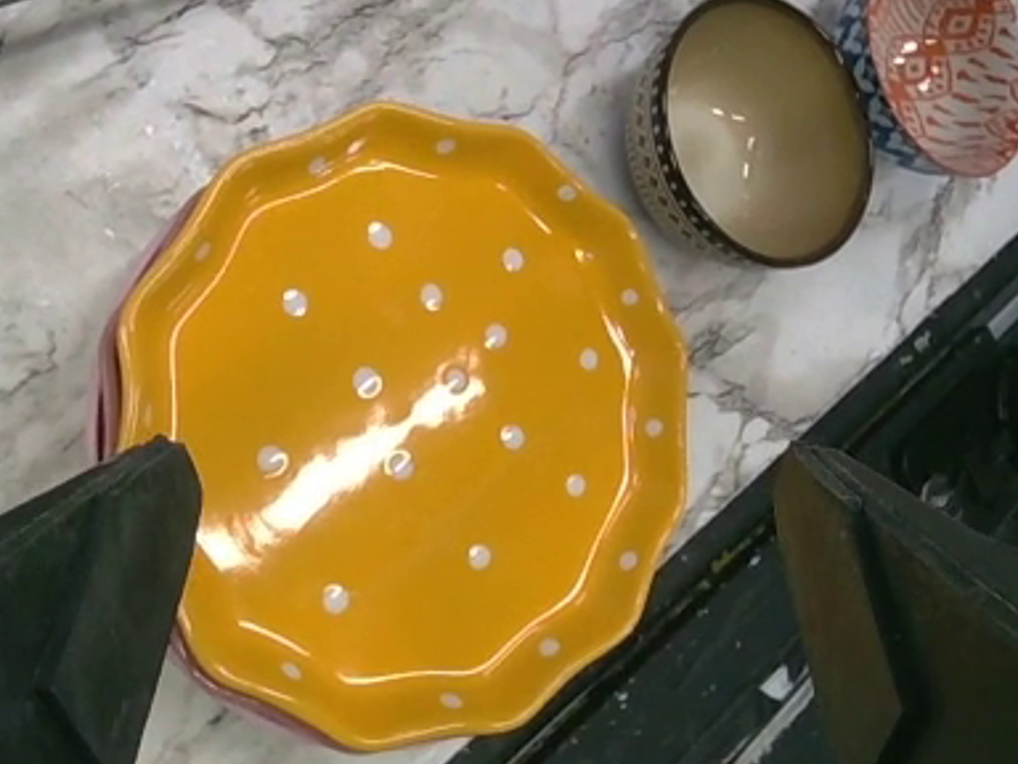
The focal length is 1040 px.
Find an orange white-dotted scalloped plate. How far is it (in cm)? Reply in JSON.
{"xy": [401, 338], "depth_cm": 33.2}
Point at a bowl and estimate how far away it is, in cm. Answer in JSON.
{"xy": [748, 141], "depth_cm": 46.8}
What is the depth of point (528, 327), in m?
0.358
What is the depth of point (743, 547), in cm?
46.3
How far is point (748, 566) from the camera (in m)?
0.460
